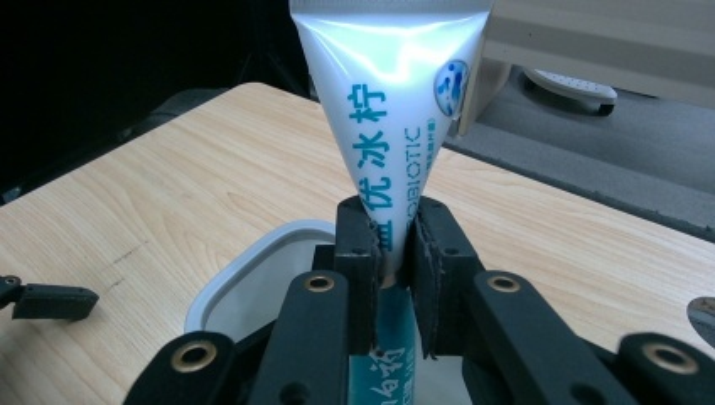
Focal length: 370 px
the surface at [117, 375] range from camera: 22.8 cm
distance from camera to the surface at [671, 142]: 142.5 cm
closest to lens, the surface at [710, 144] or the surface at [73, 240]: The surface at [73, 240]
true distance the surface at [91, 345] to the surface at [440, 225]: 26.6 cm
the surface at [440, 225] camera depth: 8.8 cm
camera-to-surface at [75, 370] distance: 23.0 cm
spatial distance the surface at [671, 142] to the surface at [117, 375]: 186.2 cm
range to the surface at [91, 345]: 24.2 cm
